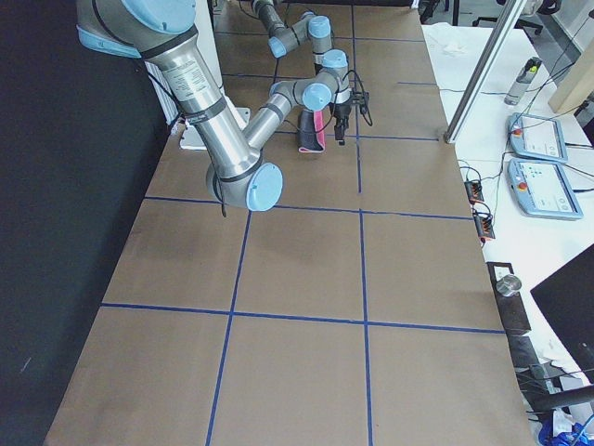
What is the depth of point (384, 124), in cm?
151.6
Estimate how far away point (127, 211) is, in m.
1.339
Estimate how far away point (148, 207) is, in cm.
124.6
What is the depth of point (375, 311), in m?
1.027
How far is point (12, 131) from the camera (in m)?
0.748
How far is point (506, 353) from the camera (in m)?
0.961
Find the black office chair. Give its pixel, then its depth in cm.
(521, 21), 101.0 cm
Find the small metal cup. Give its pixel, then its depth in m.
(506, 285), 1.083 m
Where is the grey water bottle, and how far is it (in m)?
(527, 73), 1.650 m
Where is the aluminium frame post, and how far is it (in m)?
(476, 93), 1.223 m
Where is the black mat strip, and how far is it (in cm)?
(515, 319), 105.2 cm
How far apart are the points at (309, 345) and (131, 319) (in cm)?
53.0
